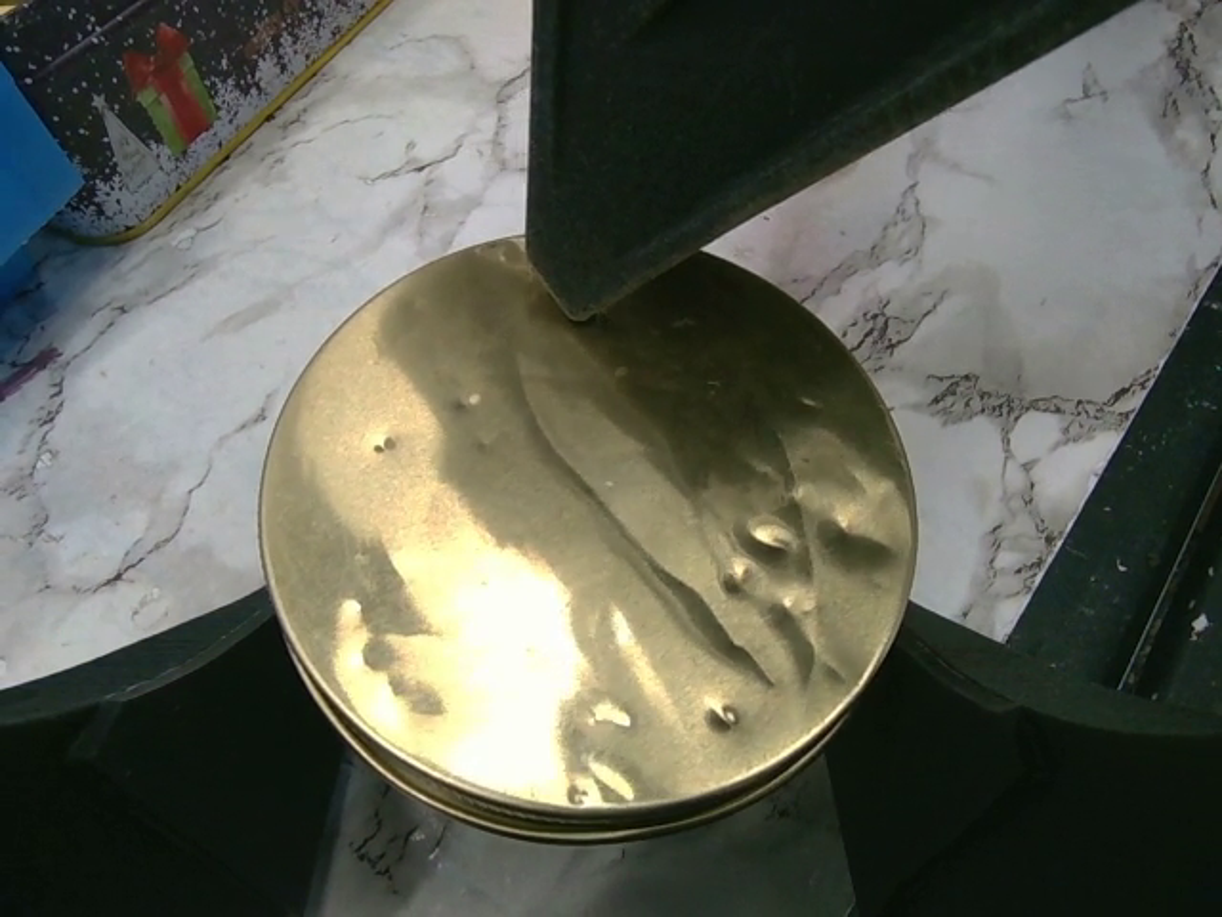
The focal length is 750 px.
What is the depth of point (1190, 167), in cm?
22.9
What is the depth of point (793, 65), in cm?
7.1
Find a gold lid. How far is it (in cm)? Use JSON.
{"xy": [587, 564], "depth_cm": 8.9}
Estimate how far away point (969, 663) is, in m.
0.086
